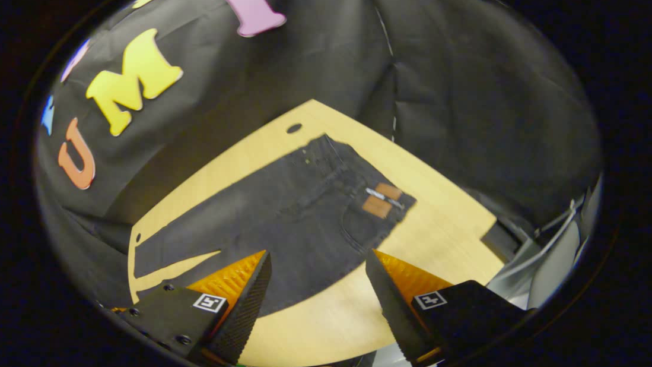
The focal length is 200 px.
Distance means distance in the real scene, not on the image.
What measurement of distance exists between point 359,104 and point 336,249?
67.1 centimetres

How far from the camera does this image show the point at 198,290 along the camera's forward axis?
0.07m

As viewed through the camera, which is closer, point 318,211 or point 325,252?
point 325,252

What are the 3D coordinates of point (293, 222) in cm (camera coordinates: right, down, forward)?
(-5.7, 8.0, 32.9)

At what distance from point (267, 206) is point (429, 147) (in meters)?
0.88

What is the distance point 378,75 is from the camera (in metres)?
0.65

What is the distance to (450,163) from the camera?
0.86m

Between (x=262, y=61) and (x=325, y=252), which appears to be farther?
(x=262, y=61)

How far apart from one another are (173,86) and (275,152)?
16.55 inches

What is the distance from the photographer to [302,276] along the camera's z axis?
25.9 centimetres

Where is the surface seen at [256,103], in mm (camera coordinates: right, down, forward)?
(-237, -310, 571)

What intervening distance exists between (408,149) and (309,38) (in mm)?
805

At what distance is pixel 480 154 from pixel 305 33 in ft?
3.06

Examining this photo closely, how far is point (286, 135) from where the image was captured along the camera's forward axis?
55.8cm

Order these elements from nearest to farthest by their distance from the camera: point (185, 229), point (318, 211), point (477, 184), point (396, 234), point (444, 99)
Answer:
point (396, 234)
point (318, 211)
point (185, 229)
point (444, 99)
point (477, 184)

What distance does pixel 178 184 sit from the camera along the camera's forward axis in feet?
1.97

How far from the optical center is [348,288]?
23.3 cm

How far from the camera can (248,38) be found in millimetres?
386

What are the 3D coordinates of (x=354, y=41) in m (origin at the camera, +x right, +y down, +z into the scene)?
(0.117, -0.604, 0.520)

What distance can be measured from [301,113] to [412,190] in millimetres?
499

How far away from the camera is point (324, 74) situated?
23.82 inches

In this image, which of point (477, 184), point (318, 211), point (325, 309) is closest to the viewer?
point (325, 309)

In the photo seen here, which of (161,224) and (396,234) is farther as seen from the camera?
(161,224)
